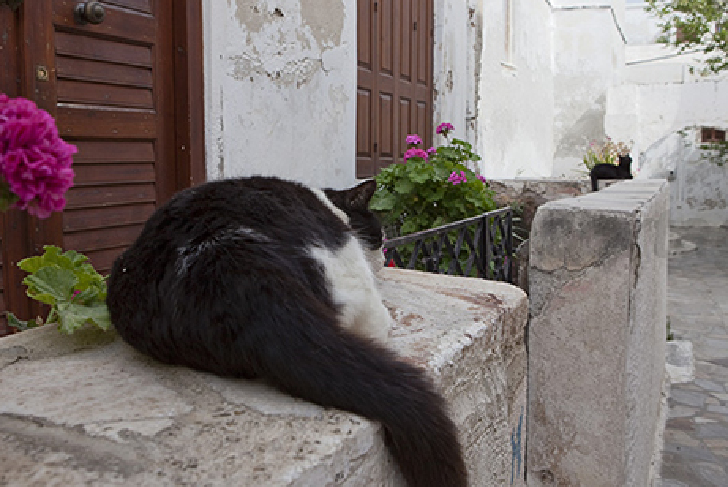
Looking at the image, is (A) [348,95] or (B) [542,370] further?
(A) [348,95]

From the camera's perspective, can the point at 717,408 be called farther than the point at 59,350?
Yes

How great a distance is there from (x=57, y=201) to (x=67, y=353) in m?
0.74

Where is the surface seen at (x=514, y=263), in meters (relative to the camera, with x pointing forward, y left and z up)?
(5.16, -1.16, -0.15)

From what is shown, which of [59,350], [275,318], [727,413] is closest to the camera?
[275,318]

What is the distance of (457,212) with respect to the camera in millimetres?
4508

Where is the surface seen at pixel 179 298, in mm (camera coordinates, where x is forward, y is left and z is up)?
(1225, 342, -101)

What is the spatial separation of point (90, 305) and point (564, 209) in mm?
1524

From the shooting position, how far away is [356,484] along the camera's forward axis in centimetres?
106

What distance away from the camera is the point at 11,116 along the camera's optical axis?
82 centimetres

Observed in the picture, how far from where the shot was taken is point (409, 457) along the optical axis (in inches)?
43.9

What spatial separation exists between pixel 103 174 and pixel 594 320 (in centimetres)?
234

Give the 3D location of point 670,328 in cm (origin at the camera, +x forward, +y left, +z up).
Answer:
(753, -346, -95)

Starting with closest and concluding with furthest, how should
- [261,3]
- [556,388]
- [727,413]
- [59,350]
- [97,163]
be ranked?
[59,350]
[556,388]
[97,163]
[261,3]
[727,413]

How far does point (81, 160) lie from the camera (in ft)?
10.2

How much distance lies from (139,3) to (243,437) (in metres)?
2.92

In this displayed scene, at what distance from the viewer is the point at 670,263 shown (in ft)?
43.3

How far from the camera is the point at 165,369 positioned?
132 cm

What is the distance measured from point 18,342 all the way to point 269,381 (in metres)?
0.72

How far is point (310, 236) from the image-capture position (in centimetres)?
141

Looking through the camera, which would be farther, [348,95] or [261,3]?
[348,95]

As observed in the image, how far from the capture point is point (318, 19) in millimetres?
4614

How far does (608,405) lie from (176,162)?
251cm
